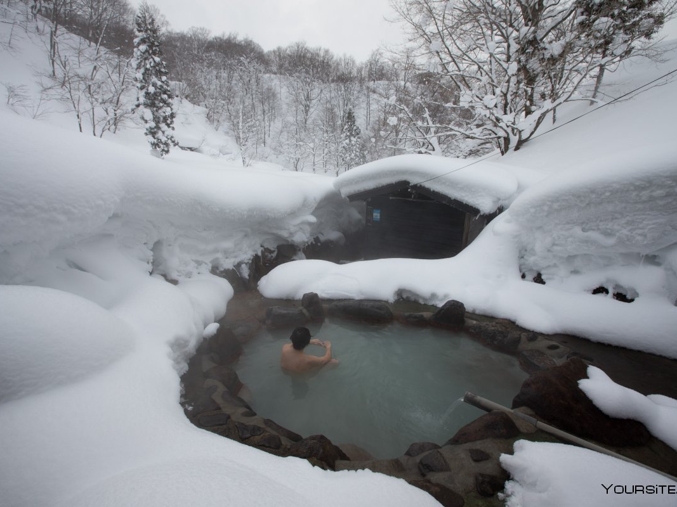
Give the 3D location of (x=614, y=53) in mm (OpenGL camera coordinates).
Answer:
(7615, 5580, -8104)

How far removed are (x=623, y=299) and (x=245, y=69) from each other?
30934 millimetres

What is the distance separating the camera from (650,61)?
990cm

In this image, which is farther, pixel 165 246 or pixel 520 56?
pixel 520 56

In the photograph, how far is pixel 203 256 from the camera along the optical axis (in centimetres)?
588

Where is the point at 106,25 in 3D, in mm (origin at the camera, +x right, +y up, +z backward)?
(-14557, 14183, -16006)

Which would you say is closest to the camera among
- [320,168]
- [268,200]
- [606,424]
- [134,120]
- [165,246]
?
[606,424]

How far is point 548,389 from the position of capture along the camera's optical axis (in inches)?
114

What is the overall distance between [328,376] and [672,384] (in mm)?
4165

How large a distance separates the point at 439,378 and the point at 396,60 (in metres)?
11.9

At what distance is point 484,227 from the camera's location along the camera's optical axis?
693cm

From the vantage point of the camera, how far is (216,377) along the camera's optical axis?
353 cm

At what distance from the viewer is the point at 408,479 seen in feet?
7.54

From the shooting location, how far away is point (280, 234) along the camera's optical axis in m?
7.48

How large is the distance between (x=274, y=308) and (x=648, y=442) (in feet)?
15.9

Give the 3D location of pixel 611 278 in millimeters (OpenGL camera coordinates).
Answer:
(4221, -393, -4540)

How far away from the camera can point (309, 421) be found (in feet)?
11.5

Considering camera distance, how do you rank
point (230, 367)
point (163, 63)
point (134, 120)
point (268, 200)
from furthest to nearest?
point (134, 120) → point (163, 63) → point (268, 200) → point (230, 367)

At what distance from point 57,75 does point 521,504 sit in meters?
25.6

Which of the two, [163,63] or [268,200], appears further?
[163,63]

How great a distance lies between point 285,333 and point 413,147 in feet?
38.0

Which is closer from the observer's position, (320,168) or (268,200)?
(268,200)

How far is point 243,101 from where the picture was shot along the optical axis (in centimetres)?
2392
